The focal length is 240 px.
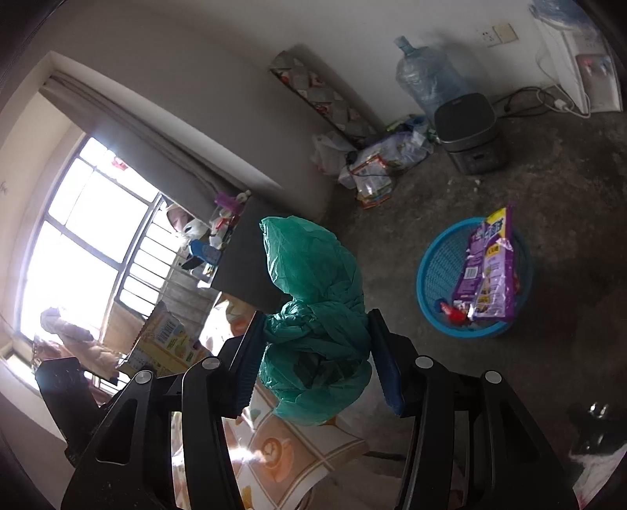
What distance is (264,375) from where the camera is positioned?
0.11 metres

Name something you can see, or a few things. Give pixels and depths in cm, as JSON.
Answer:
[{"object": "crumpled green plastic bag", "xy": [314, 298], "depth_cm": 11.5}, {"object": "small red wrapper", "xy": [451, 312], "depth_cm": 40.9}, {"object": "blue basket", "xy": [435, 271], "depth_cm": 50.7}, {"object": "purple snack packet", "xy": [488, 267], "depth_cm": 35.9}]

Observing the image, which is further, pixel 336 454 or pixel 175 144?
pixel 175 144

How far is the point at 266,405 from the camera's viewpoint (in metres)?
0.26

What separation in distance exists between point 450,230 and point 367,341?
46.5 cm

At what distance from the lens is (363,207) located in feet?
3.78

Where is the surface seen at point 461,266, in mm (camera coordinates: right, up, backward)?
(335, -18, -509)

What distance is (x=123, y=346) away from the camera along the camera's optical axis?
172.8 centimetres

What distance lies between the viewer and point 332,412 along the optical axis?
0.11 metres

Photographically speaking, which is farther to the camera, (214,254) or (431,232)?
(214,254)

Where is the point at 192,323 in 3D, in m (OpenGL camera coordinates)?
(-1.409, -0.706, -2.304)

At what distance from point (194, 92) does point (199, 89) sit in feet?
0.12

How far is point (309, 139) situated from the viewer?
1.35 meters

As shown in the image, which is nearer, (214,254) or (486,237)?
(486,237)

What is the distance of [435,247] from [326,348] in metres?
0.48

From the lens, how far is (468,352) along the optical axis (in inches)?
20.03

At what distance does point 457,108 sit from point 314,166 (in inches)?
36.02

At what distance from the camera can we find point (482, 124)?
535 millimetres
